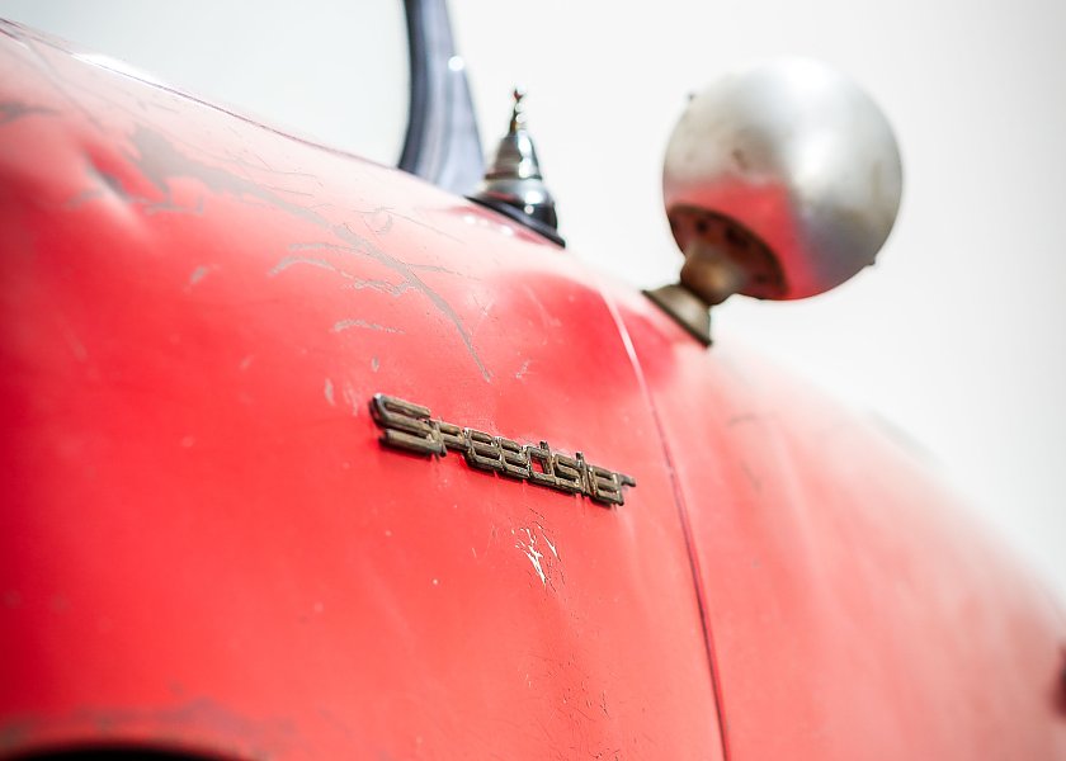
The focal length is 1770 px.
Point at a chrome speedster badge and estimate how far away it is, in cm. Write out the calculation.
Location: (495, 452)
Opposite edges: (371, 411), (635, 485)
Span in the image = sqrt((635 - 371)**2 + (485 - 411)**2) = 274 px
Physical span ~ 11.0 cm
Distance = focal length * physical span / span in the image = 1770 * 11.0 / 274 = 71.1 cm
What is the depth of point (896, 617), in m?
1.04
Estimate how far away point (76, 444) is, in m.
0.56
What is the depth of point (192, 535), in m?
0.57
